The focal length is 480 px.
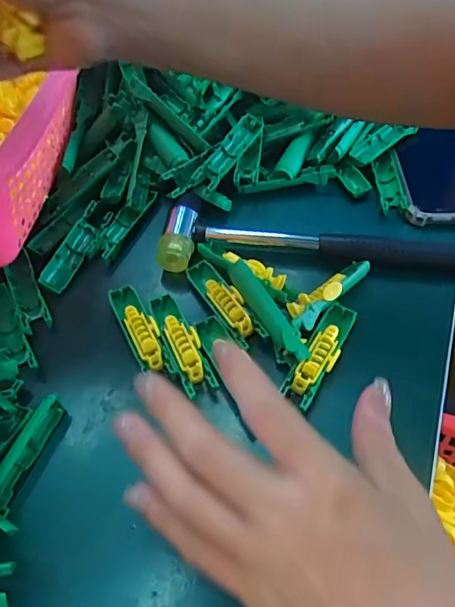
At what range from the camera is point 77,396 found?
0.295 metres

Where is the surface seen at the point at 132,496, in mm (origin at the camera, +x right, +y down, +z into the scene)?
(-42, 85, 211)

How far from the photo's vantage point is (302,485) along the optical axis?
7.04 inches

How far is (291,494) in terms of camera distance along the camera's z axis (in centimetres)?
17.9

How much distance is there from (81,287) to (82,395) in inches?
3.27

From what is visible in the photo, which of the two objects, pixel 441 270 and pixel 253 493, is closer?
pixel 253 493

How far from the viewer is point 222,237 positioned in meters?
0.345

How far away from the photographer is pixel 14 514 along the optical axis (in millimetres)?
250

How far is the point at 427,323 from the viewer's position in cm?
35.0

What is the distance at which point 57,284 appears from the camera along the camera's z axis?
0.335 meters

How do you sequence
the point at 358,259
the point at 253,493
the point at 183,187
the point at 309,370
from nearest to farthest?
the point at 253,493, the point at 309,370, the point at 358,259, the point at 183,187

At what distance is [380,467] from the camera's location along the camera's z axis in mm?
204

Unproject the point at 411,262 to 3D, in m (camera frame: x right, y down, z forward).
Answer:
(0.126, -0.028, 0.331)

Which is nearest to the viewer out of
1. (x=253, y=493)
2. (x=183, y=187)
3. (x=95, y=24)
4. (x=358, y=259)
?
(x=253, y=493)

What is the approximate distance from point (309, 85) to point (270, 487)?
18.7 centimetres

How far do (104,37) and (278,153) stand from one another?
0.700 ft

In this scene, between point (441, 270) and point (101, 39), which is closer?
point (101, 39)

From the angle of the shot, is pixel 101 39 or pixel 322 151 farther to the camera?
pixel 322 151

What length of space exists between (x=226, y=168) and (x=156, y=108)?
72 mm

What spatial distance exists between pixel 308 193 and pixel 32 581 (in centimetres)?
31.1

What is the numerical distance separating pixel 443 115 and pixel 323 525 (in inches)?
8.27

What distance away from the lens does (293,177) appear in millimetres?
378

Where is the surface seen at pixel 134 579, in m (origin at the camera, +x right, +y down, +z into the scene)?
(-0.044, 0.132, 0.231)
